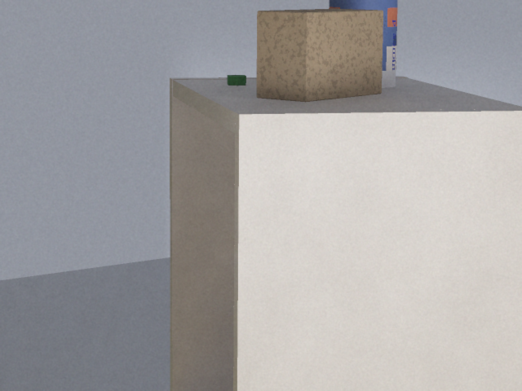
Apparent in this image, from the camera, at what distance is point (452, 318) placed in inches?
42.12

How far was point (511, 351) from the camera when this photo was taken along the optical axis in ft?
3.559

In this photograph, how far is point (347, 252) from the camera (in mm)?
1044

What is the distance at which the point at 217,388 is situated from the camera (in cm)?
137.8

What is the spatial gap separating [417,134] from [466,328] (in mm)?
155

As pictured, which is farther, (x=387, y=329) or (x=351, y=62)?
(x=351, y=62)

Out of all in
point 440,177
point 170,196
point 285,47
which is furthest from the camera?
point 170,196

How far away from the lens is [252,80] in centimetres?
132.4

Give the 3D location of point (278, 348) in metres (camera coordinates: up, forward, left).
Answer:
(-0.113, 1.045, -0.013)

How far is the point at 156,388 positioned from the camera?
4.591 meters

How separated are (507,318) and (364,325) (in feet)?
0.372

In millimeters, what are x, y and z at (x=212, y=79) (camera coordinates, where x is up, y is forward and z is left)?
(109, 1329, 46)

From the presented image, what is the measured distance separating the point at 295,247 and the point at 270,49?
18.2cm

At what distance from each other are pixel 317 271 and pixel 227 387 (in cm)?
37.1

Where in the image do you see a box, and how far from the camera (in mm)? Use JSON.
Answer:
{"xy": [319, 54], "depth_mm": 1119}

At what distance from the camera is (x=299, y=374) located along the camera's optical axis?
3.449ft

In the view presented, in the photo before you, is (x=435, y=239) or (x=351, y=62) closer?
(x=435, y=239)

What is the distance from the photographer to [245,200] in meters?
1.021
